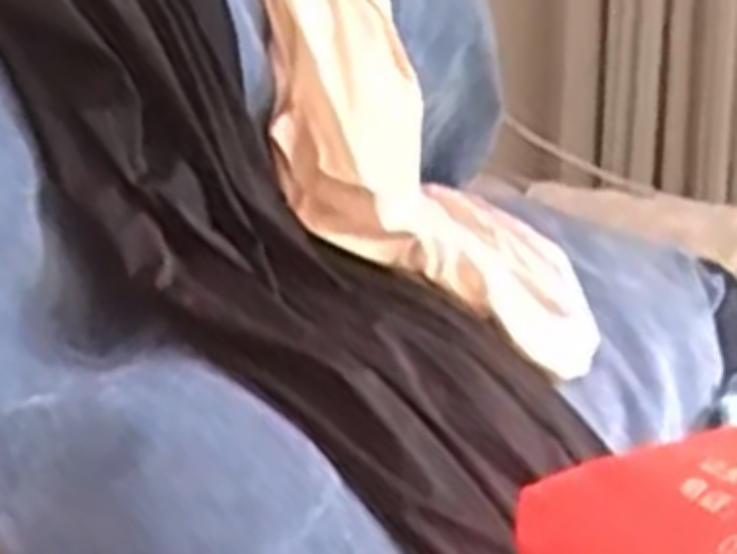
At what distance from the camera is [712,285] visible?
1.415 metres

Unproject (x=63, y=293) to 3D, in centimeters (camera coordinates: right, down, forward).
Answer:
(-18.3, 1.0, 92.2)

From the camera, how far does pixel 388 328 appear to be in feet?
3.264

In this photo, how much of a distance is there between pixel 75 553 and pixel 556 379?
425 mm

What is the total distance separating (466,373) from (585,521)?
0.803 feet

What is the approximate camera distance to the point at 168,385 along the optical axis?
885mm

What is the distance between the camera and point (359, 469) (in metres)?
0.875

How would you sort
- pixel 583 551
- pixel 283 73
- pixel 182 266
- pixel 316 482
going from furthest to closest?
pixel 283 73
pixel 182 266
pixel 316 482
pixel 583 551

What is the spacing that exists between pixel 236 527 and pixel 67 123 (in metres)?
0.281

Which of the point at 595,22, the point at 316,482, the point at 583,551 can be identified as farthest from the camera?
the point at 595,22

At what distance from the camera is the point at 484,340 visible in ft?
3.554

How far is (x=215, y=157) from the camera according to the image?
3.260 feet

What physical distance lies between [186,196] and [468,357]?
0.222 m

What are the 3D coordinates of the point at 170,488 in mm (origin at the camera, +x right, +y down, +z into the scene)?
(-105, 112, 816)

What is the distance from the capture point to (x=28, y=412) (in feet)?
2.713

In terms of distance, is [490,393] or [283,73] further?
[283,73]

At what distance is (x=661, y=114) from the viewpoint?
2.032 m

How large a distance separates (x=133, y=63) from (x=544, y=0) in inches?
49.93

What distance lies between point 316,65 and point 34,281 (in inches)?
12.97

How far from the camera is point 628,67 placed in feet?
6.797

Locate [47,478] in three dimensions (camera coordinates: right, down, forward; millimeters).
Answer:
(-168, 106, 808)

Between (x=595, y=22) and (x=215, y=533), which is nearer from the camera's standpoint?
(x=215, y=533)
